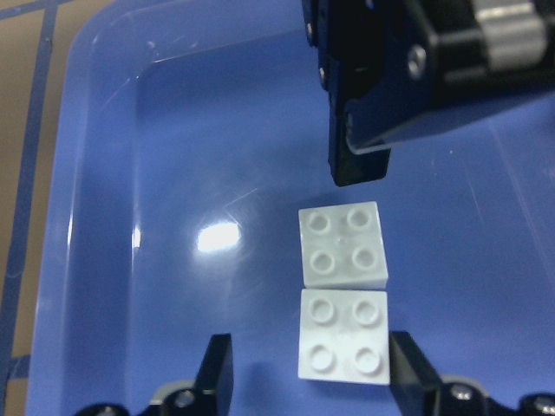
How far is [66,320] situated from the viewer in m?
0.16

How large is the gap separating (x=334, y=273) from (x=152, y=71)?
0.535 feet

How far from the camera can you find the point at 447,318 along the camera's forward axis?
0.16m

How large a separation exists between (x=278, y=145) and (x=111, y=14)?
117 millimetres

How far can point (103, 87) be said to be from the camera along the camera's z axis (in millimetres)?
211

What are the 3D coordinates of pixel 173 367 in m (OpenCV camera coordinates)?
(-0.045, 0.068, 0.171)

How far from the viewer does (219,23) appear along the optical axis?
0.730ft

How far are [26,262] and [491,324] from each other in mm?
218

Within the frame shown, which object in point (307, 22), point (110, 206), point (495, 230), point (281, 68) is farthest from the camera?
point (281, 68)

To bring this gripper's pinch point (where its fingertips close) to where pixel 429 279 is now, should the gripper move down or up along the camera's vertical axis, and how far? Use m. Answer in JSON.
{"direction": "up", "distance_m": 0.028}

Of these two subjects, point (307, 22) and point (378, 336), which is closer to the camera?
point (307, 22)

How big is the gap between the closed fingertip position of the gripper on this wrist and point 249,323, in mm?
29

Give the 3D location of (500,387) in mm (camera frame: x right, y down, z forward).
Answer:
(82, 66, 148)

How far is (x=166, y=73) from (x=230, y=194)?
8.9 centimetres

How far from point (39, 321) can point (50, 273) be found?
0.02 meters

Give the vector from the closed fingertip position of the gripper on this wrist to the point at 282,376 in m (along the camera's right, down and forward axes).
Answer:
(-0.011, 0.010, 0.003)

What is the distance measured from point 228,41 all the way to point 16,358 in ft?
0.64

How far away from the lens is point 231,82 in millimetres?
222

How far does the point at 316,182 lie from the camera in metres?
0.19

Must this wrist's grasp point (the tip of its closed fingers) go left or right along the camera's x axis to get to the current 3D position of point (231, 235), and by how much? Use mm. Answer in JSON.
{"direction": "left", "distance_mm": 34}

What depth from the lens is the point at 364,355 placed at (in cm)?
14.2

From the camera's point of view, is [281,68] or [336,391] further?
[281,68]

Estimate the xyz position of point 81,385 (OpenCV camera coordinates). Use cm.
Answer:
(-7.7, 6.9, 15.7)

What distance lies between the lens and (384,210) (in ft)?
0.59

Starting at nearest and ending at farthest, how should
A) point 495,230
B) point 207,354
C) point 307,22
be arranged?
point 307,22 → point 207,354 → point 495,230

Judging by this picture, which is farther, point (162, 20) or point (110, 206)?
point (162, 20)

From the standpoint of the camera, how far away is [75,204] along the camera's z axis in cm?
17.6
